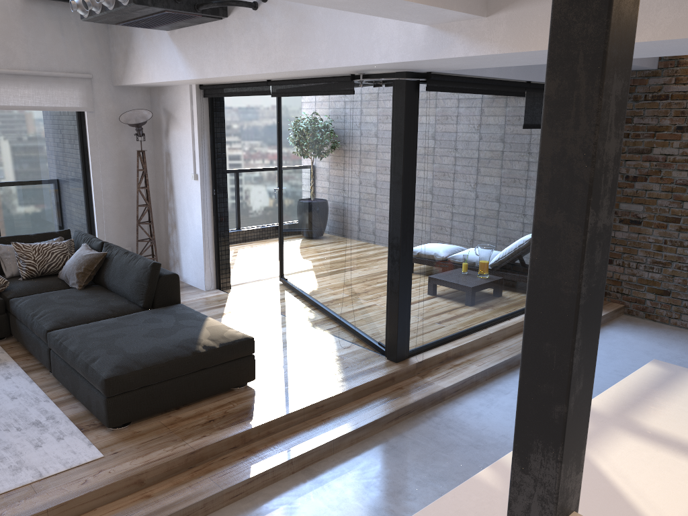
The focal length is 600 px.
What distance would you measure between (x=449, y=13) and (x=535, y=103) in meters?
2.41

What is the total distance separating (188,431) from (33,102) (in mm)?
3938

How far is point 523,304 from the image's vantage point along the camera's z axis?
5581mm

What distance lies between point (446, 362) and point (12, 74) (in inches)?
184

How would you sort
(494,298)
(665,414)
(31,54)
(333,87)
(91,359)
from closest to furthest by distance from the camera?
(665,414) < (91,359) < (333,87) < (494,298) < (31,54)

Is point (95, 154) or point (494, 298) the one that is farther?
point (95, 154)

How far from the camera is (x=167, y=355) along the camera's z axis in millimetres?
3562

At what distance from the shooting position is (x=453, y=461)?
3491mm

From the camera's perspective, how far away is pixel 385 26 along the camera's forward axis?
3.32 meters

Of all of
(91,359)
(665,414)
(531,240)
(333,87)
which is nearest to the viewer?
(531,240)

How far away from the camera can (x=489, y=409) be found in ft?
13.6

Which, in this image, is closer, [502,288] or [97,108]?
[502,288]

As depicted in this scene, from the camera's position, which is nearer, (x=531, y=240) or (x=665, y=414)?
(x=531, y=240)

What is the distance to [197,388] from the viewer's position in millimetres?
3692

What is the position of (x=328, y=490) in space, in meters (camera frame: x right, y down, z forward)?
(-0.08, 1.20, 3.21)

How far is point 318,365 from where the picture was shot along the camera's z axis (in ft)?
14.2

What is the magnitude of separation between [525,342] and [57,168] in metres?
5.96

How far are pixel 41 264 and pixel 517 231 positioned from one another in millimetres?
4145

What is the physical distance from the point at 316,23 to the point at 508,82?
164 cm

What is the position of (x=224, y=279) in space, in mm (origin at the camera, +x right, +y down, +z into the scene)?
(-1263, 134, 6307)

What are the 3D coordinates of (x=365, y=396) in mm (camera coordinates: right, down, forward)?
(149, 887, 4078)

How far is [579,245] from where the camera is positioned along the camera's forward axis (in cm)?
99

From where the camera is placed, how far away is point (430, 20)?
9.68ft
